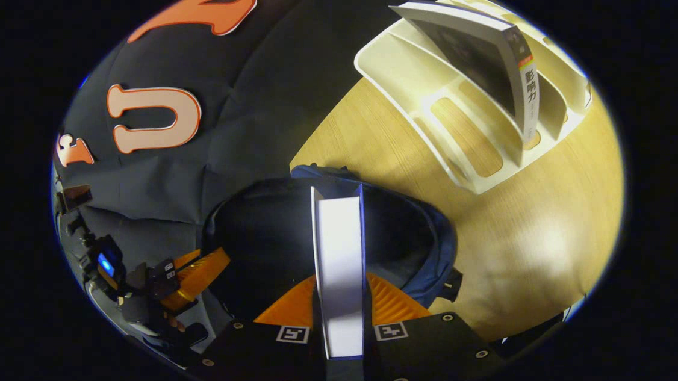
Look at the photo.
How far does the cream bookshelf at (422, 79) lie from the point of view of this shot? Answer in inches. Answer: The cream bookshelf at (422, 79) sits about 11.5 in away.
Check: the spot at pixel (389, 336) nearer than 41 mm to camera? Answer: No
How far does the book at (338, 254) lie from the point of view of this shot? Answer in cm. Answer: Close to 12.2 cm.
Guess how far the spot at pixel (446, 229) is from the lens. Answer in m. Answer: That's 0.286 m.
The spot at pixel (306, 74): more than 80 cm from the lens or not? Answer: No
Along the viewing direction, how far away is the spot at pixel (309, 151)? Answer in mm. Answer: The camera is 651 mm from the spot at pixel (309, 151).
